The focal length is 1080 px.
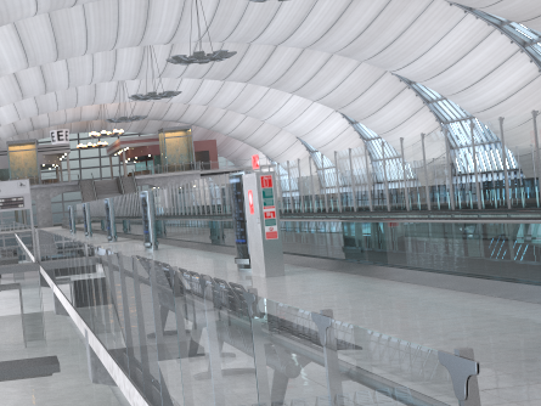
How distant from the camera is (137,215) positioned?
189 ft

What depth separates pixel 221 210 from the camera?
117 ft

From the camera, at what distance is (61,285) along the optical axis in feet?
62.9

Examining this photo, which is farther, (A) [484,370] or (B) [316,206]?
(B) [316,206]

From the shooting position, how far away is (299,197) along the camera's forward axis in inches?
1043

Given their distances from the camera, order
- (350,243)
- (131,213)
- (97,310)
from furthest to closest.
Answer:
(131,213), (350,243), (97,310)

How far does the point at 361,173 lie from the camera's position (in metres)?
21.9

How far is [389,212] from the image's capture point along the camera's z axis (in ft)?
64.9

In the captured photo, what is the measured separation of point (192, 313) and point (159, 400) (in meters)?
1.81

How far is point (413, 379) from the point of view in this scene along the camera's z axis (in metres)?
2.59

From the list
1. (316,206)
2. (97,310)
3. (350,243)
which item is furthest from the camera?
(316,206)

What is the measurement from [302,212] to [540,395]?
1936cm

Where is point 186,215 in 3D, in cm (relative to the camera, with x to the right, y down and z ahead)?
(-318, 49, 4081)

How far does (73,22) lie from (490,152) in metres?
49.8

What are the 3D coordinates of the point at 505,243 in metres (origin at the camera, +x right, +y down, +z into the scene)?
(2.65, 0.46, 12.74)

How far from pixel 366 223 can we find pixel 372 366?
14.5 metres

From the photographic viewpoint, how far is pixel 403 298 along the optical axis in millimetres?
13536

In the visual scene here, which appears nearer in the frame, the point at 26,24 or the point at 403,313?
the point at 403,313

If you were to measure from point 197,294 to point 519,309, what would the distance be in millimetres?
6888

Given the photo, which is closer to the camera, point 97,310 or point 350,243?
point 97,310

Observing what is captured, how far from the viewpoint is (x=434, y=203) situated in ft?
60.8

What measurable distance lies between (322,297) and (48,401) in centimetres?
2423

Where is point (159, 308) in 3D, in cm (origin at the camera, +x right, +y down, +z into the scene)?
(-69, 66, 672)
